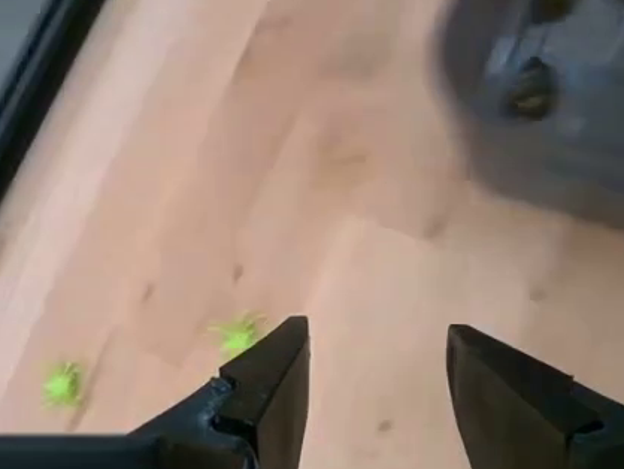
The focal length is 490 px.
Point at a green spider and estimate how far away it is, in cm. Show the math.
Location: (63, 384)
Endpoints: (63, 363), (63, 405)
Apparent size = 405 − 363 = 42 px
Physical size ≈ 2.2 cm
Depth = focal length × physical size / apparent size = 490 × 2.2 / 42 = 25.7 cm
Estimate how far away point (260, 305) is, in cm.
23.7
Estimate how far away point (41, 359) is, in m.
0.27
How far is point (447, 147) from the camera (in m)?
0.23
